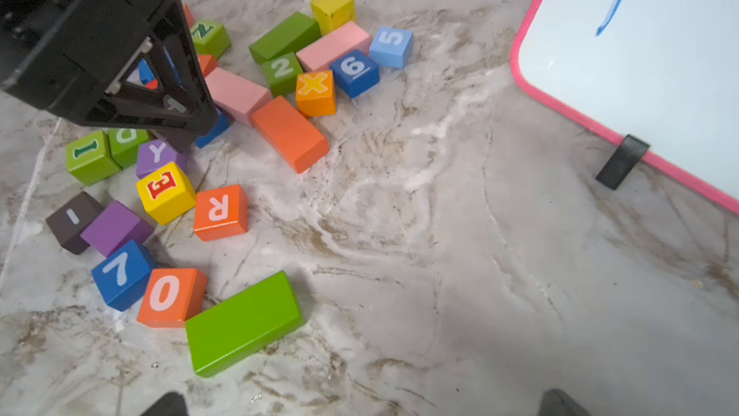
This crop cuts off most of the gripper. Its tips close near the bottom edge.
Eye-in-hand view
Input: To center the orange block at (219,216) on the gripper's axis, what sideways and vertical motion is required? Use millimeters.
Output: left 96 mm, down 23 mm
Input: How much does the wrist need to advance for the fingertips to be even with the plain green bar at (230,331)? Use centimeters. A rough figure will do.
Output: 8 cm
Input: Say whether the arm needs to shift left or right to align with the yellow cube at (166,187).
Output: left
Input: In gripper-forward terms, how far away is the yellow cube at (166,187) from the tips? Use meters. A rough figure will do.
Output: 0.16 m
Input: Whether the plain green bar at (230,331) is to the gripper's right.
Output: no
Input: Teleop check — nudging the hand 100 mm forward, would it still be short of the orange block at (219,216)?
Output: yes
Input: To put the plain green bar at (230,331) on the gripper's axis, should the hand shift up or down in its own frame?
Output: down
